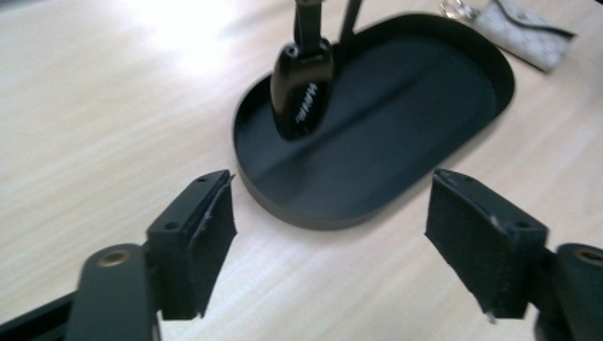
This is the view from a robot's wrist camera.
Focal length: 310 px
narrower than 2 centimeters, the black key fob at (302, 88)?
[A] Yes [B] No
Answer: [B]
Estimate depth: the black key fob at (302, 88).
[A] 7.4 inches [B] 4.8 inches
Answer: [A]
